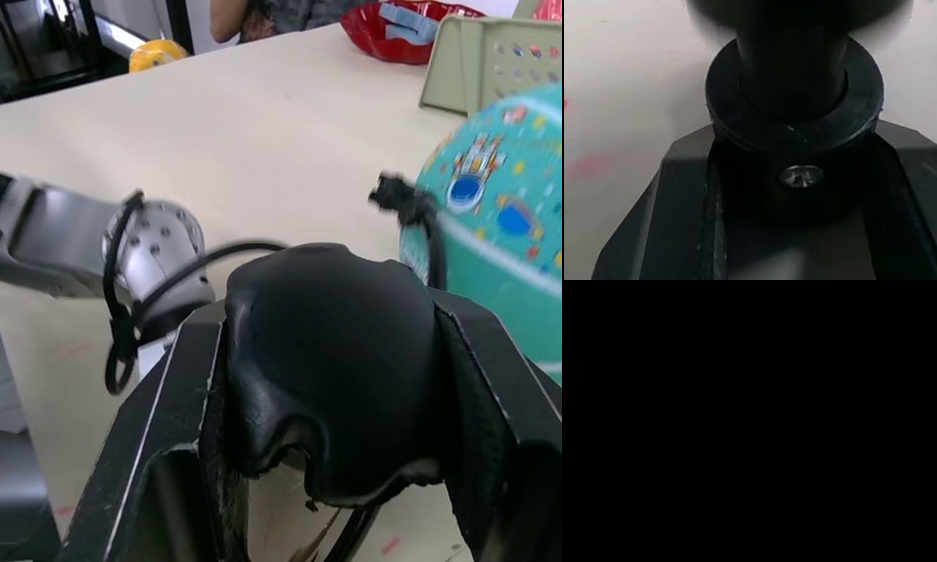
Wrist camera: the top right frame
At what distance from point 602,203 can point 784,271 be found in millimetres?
37

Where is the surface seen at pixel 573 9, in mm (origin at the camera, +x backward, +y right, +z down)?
(-127, -46, -34)

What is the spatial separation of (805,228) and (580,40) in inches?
2.81

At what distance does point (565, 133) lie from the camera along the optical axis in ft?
0.35

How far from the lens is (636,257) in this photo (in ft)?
0.22

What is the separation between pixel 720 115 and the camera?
0.263ft

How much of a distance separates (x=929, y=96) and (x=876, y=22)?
55 millimetres

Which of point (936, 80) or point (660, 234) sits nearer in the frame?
point (660, 234)

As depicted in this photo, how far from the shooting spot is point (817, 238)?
0.09 metres

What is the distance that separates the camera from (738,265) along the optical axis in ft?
0.30

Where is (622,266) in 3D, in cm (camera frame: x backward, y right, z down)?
(-6.6, -1.6, 1.6)

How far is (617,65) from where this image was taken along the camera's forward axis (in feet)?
0.38

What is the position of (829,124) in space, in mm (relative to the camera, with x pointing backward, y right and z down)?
(-77, 12, -3)

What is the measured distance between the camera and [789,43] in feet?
0.21

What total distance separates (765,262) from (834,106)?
0.03 m

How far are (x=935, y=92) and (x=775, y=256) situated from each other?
0.05 m

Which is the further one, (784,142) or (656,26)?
(656,26)

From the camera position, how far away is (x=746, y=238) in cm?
9.3

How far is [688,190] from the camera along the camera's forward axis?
0.07m
